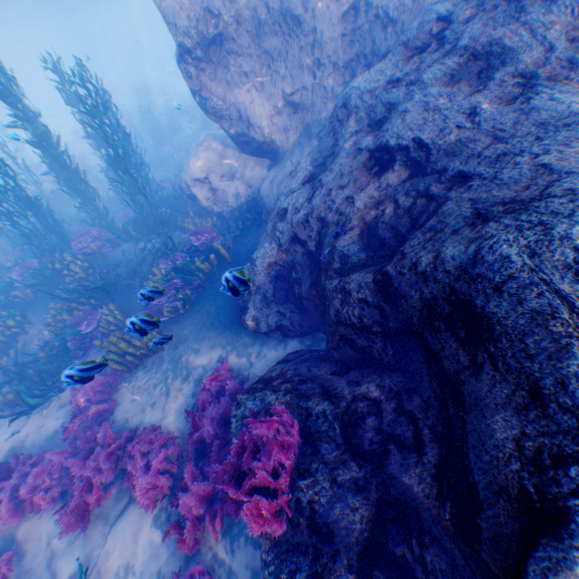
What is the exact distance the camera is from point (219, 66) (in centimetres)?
901

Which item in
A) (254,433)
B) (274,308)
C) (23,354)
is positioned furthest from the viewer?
(23,354)

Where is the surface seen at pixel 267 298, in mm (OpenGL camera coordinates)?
(-518, -201, -6762)

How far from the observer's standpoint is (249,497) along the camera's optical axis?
339 centimetres

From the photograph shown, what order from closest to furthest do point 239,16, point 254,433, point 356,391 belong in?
point 254,433, point 356,391, point 239,16

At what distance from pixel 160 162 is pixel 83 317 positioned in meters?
15.4

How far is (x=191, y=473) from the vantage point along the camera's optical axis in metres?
4.83

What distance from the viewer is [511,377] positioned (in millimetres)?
2404

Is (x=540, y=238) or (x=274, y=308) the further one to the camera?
(x=274, y=308)

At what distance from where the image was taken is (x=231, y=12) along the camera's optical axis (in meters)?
8.31

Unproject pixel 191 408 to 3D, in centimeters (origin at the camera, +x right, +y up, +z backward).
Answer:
(-198, -240, -585)

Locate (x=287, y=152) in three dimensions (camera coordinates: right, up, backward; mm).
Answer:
(-75, 4538, -9586)

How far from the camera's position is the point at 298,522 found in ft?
11.0

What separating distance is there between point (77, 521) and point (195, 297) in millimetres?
5098

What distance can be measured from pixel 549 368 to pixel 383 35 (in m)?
9.34

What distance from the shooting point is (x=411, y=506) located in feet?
10.6

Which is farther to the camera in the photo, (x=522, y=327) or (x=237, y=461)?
(x=237, y=461)

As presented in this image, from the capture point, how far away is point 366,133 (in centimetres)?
589

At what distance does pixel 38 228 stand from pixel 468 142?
12851mm

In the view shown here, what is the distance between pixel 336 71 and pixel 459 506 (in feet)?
34.4

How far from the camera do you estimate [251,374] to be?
6.00 metres

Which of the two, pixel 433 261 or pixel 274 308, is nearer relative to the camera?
pixel 433 261

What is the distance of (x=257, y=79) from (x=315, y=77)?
1871mm
